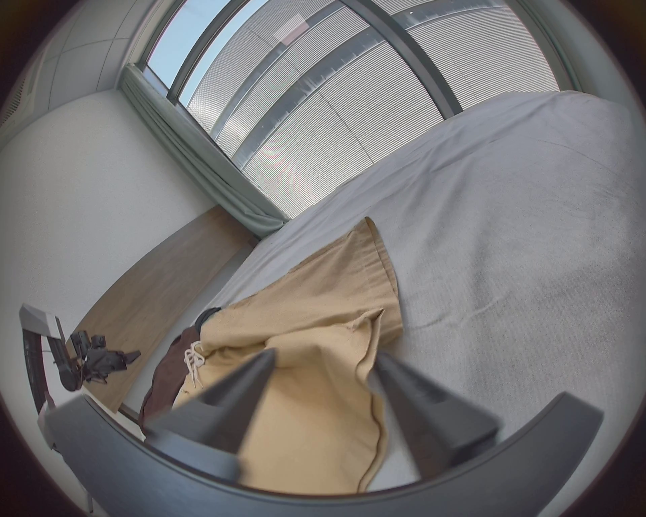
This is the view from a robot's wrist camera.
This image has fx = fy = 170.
(1) Measure how much further back the spot at (x=264, y=137) is relative to the spot at (x=444, y=222). Report lengths in cm.
Solution: 84.5 cm
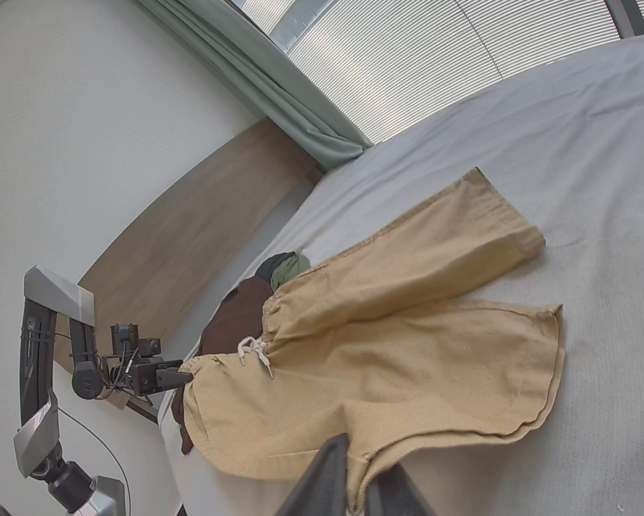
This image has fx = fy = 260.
(2) Measure how much further back the spot at (x=284, y=248) is relative to the spot at (x=451, y=147). Report lengths in cm.
Solution: 33.3 cm
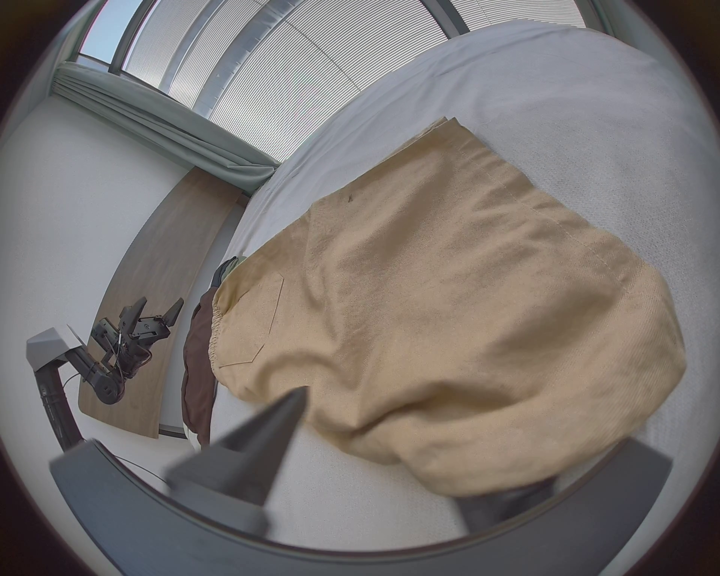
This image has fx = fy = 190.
(3) Measure how much further back the spot at (x=430, y=171) is relative to the spot at (x=388, y=320). Report lengths in cm.
Solution: 3.1 cm
